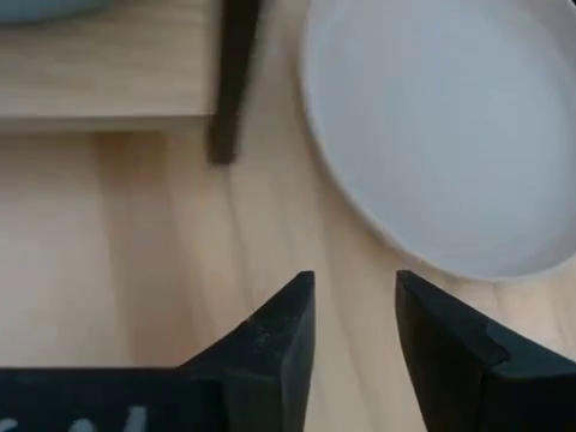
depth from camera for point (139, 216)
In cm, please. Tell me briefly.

The camera is 16.6 centimeters from point (139, 216).

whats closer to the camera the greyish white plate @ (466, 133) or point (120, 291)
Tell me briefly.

It's point (120, 291).

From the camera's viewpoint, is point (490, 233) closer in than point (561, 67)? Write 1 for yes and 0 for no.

1

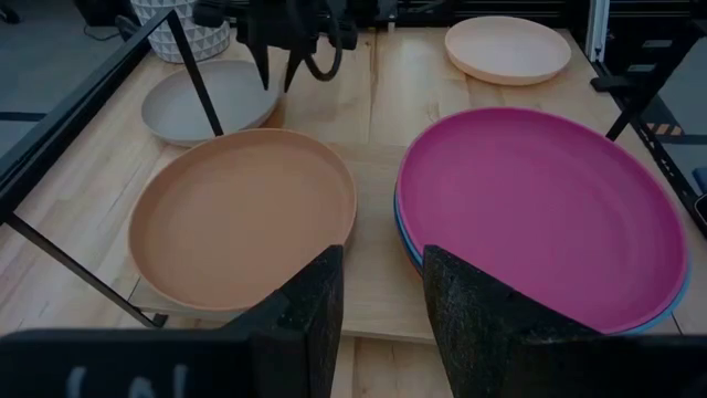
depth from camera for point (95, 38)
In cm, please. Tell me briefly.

The camera is 266.1 centimeters from point (95, 38).

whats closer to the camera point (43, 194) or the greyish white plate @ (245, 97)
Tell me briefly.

It's point (43, 194).

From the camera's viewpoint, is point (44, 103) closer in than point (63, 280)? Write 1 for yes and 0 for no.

0

